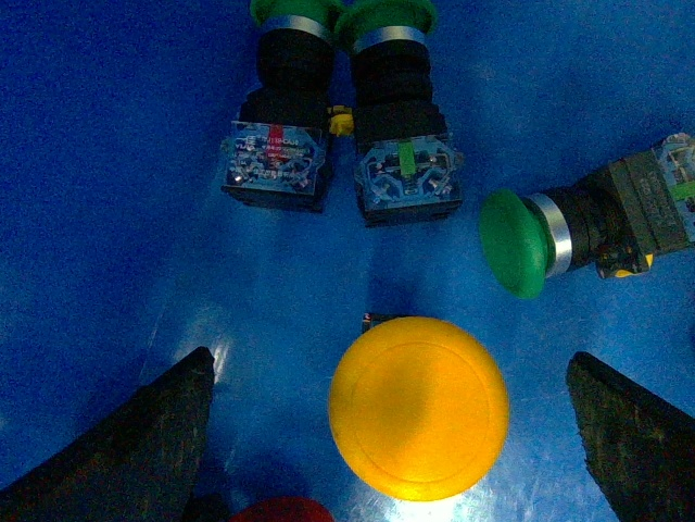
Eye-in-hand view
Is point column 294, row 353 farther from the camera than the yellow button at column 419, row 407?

Yes.

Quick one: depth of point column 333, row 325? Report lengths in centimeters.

Point column 333, row 325 sits about 16.5 cm away.

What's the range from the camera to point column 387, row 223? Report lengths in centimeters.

15.9 cm.

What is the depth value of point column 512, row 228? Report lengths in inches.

Close to 5.4 in.

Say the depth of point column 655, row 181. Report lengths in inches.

I'd estimate 5.3 in.

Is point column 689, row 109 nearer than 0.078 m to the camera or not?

No.

